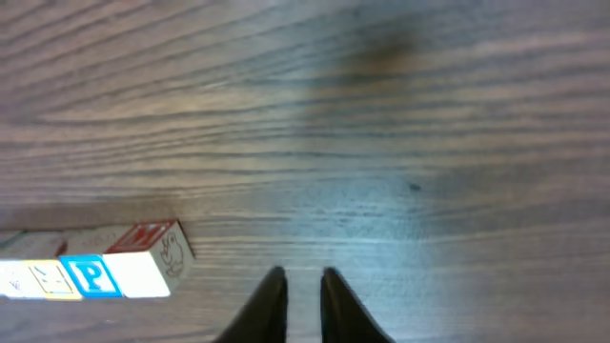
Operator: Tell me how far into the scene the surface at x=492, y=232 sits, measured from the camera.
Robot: 15.1 centimeters
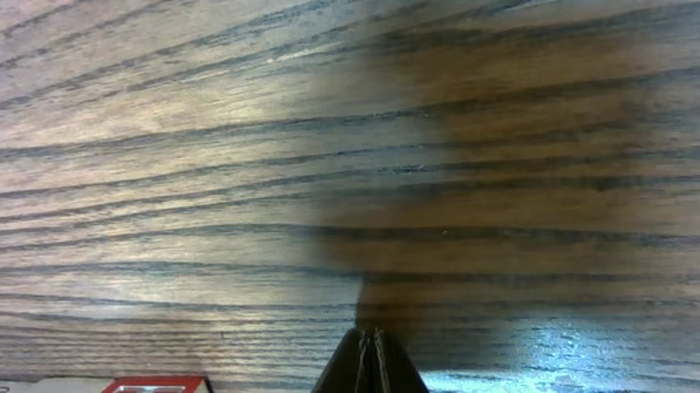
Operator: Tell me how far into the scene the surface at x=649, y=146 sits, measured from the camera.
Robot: 6.9 centimeters
